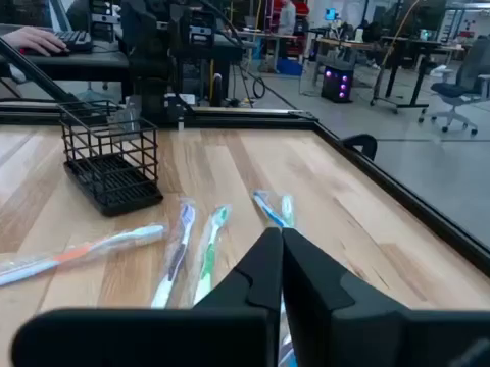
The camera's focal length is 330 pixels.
in-hand camera vertical offset from the gripper's centerline to the toothbrush at (161, 296): down by 5.4 inches
TCP lateral offset to the toothbrush at (161, 296): left by 3.4 inches
fingertip approach distance the toothbrush at (161, 296): 5.5 inches
